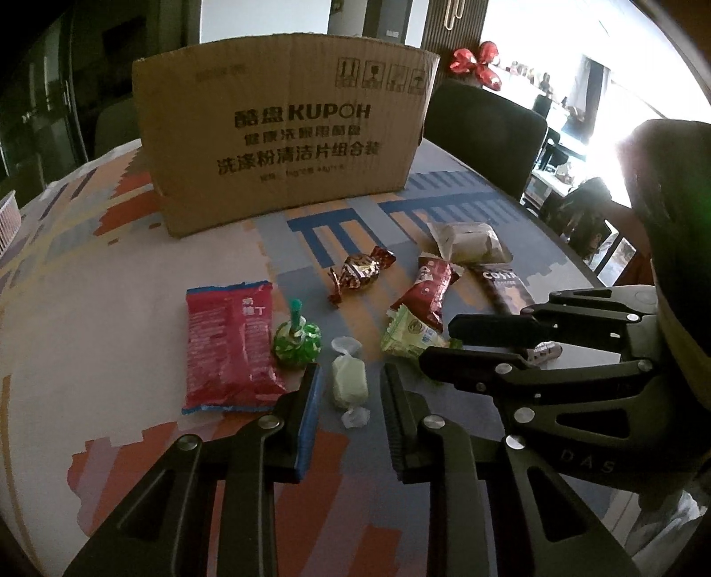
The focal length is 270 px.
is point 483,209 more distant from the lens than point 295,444 yes
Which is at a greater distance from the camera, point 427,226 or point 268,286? point 427,226
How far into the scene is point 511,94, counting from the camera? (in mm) 2152 millimetres
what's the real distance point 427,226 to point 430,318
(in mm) 116 millimetres
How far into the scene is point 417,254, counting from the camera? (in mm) 209 millimetres
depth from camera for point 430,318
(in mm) 154 millimetres
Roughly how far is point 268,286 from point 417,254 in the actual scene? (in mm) 116 millimetres
